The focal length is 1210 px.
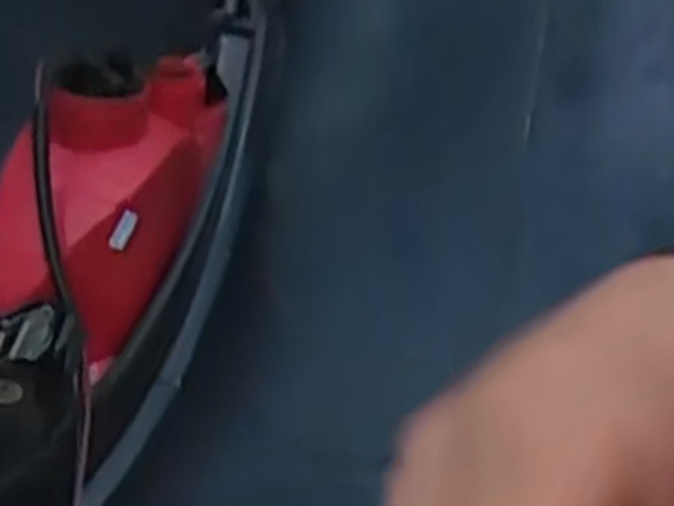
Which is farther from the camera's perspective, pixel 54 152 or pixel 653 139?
pixel 653 139

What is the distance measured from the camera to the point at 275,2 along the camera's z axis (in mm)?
477

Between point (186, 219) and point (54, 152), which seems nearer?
point (54, 152)

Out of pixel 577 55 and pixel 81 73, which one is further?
pixel 577 55

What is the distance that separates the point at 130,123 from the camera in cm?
42.6

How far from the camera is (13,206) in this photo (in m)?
0.44

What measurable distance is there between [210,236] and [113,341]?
0.190 ft

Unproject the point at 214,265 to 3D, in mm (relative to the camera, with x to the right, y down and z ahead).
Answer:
(-50, 5, 493)

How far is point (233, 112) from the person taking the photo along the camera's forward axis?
49.0 cm

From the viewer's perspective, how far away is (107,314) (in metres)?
0.46

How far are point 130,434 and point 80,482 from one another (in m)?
0.03

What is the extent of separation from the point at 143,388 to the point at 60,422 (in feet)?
0.16

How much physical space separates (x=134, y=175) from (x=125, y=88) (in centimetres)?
3.3

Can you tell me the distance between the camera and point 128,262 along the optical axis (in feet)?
1.50

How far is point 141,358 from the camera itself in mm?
468

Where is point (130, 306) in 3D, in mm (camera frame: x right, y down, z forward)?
(-81, 21, 471)

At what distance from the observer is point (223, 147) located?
48.9 cm

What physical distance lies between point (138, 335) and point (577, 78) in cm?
20.4

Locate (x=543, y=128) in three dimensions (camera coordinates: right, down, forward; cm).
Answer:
(8.4, -5.1, 49.6)

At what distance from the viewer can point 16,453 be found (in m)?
0.42

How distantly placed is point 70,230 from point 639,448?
0.28m
